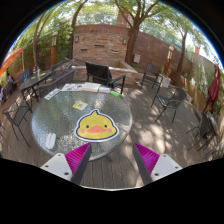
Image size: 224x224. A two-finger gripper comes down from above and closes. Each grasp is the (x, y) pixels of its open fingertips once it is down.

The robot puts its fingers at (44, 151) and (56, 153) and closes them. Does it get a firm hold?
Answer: No

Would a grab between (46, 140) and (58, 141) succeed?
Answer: Yes

